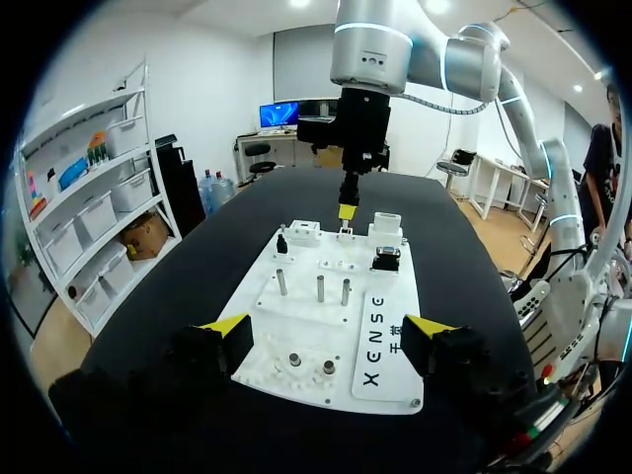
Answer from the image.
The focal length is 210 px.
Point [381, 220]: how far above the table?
0.052 m
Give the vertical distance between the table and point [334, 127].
0.202 m
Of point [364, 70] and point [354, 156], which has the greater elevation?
point [364, 70]
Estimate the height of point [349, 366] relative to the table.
0.000 m
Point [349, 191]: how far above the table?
0.122 m
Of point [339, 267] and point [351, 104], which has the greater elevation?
point [351, 104]
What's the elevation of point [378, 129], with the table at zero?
0.203 m
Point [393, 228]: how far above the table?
0.042 m
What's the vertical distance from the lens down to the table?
0.213 m
